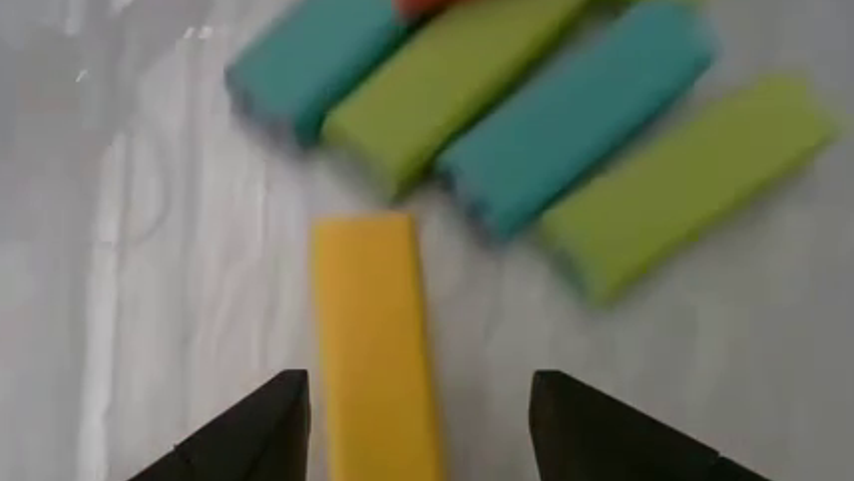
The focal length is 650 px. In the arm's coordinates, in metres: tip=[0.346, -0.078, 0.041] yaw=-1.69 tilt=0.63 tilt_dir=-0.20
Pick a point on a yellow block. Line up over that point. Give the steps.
Yellow block: pixel (380, 392)
Spot straight below the gripper: (384, 412)
Offset right in the image ≈ -0.001 m
Offset up in the image ≈ 0.004 m
Image right, in the arm's axes = (cos(yaw), sin(yaw)) = (cos(-1.69), sin(-1.69)) = (-0.119, -0.993)
Image up, in the arm's axes = (-sin(yaw), cos(yaw)) = (0.993, -0.119)
Move = offset right × image right + offset up × image up = -0.001 × (-0.119, -0.993) + 0.004 × (0.993, -0.119) = (0.004, 0.001) m
Target = tip + move = (0.346, -0.078) + (0.004, 0.001) = (0.350, -0.077) m
Length of the move = √(0.004² + 0.001²) = 0.004 m
Lined up before moving (within 0.02 m)? 0.004 < 0.02, so yes
